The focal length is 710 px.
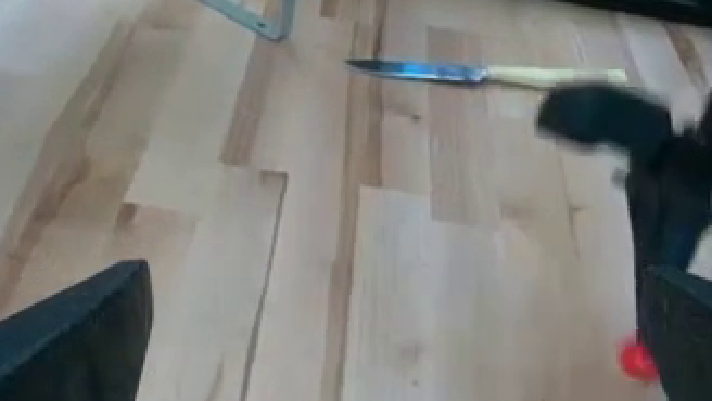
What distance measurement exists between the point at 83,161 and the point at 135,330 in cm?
32.7

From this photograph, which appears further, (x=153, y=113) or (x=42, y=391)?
(x=153, y=113)

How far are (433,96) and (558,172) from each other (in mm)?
102

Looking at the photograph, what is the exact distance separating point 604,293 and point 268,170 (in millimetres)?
205

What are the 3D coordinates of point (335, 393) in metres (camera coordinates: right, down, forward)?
(-0.010, 0.089, 0.327)

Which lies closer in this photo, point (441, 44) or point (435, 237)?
point (435, 237)

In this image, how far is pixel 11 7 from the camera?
0.49 m

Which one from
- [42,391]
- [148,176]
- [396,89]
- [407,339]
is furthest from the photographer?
[396,89]

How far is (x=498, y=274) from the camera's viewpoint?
394mm

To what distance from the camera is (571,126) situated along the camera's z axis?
291 millimetres

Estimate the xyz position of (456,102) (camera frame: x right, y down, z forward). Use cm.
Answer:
(7.1, -7.0, 49.8)

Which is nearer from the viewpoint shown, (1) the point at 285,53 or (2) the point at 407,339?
(2) the point at 407,339

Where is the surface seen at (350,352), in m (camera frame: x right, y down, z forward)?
(-0.003, 0.073, 0.344)

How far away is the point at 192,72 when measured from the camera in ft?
1.55

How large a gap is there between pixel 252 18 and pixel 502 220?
9.66 inches

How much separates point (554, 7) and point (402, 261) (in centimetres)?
34.6

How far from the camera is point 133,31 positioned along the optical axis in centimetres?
49.4

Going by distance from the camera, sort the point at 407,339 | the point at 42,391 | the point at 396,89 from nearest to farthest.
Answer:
the point at 42,391, the point at 407,339, the point at 396,89

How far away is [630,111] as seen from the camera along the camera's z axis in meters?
0.29

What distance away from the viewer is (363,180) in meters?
0.43

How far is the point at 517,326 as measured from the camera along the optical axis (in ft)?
1.22

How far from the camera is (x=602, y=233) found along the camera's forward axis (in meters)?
0.43

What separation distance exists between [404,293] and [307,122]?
0.467 ft
